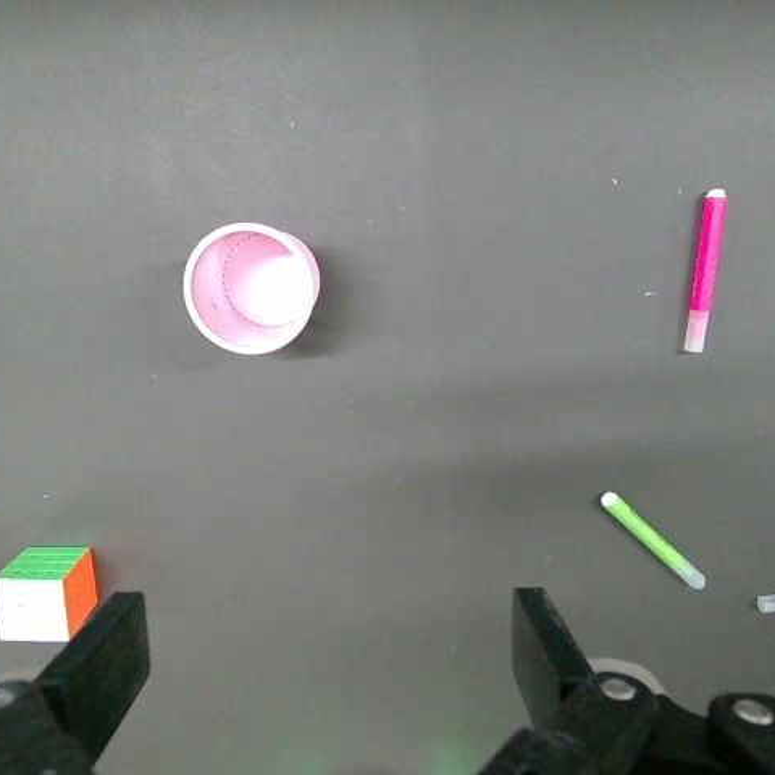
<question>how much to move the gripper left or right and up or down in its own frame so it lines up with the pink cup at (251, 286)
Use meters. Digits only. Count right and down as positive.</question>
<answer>[-0.091, -0.120]</answer>
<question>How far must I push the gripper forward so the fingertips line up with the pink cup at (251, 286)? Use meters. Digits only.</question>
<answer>0.372</answer>
